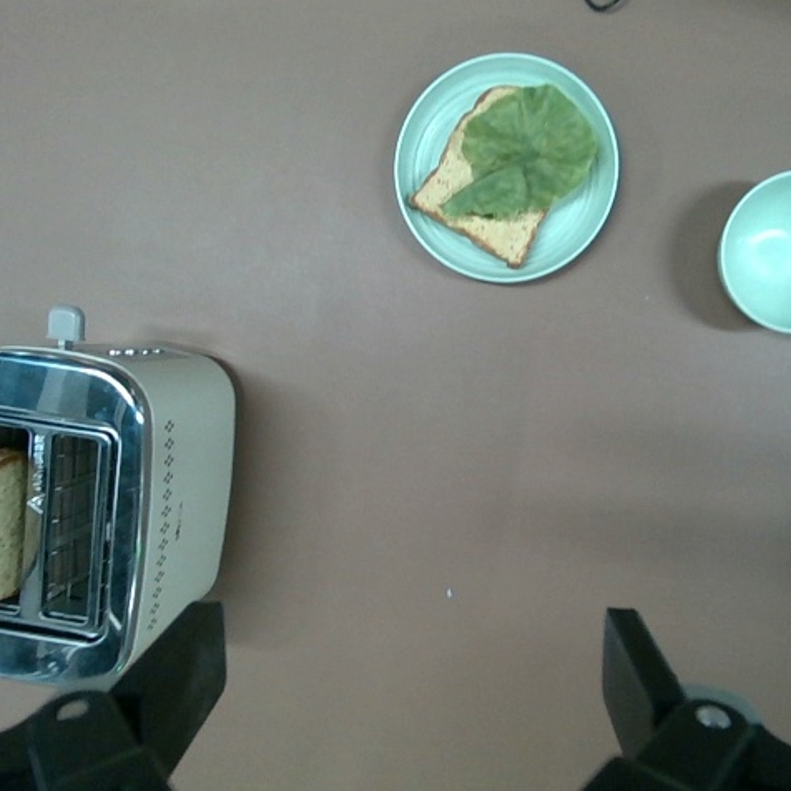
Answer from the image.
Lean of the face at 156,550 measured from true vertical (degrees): 2
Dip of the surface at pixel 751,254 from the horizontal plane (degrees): 13
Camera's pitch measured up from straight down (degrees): 10
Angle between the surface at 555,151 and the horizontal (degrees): 1
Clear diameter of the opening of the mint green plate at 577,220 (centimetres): 18.9
